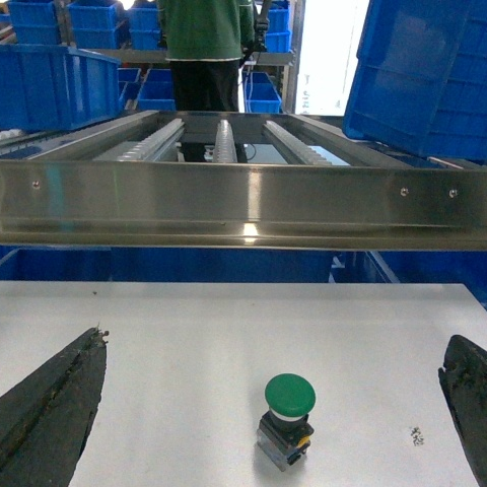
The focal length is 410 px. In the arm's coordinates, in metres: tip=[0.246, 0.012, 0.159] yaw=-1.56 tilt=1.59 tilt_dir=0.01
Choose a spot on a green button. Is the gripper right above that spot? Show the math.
Green button: at (289, 409)
Spot straight below the gripper: below the image
Error right in the image: about 0.035 m
Error up in the image: about 0.130 m
Image right, in the arm's axes = (cos(yaw), sin(yaw)) = (cos(-1.56), sin(-1.56)) = (0.011, -1.000)
Image up, in the arm's axes = (-sin(yaw), cos(yaw)) = (1.000, 0.011)
Move = error right * image right + error up * image up = 0.035 * (0.011, -1.000) + 0.130 * (1.000, 0.011) = (0.130, -0.034) m
Goal = tip + move = (0.246, 0.012) + (0.130, -0.034) = (0.376, -0.022) m
Distance to move = sqrt(0.130^2 + (-0.034)^2) = 0.134 m
Lined up (within 0.02 m)? 0.134 >= 0.02, so no
